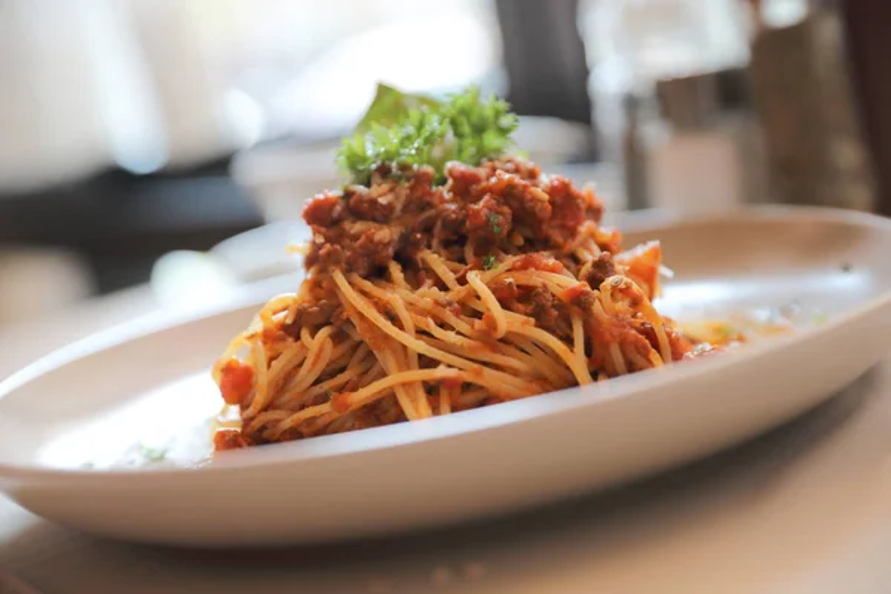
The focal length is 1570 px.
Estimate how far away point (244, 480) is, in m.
0.324
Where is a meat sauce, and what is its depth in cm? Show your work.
Position in the image: (449, 216)
Opposite edges: (312, 227), (600, 204)
Apparent size = sqrt((600 - 312)^2 + (227 - 204)^2) = 289 px
Physical size: about 8.0 cm
Depth = focal length * physical size / apparent size = 1570 * 8.0 / 289 = 43.5 cm
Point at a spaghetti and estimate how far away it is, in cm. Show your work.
Position in the image: (446, 306)
Opposite edges: (214, 369), (660, 253)
Apparent size = sqrt((660 - 214)^2 + (369 - 253)^2) = 461 px
Physical size: about 12.4 cm
Depth = focal length * physical size / apparent size = 1570 * 12.4 / 461 = 42.2 cm
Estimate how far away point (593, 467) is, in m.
0.331
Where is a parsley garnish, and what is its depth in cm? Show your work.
Position in the image: (426, 132)
Opposite edges: (340, 147), (516, 119)
Apparent size = sqrt((516 - 340)^2 + (147 - 119)^2) = 178 px
Physical size: about 5.2 cm
Depth = focal length * physical size / apparent size = 1570 * 5.2 / 178 = 45.9 cm
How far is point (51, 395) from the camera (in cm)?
45.6
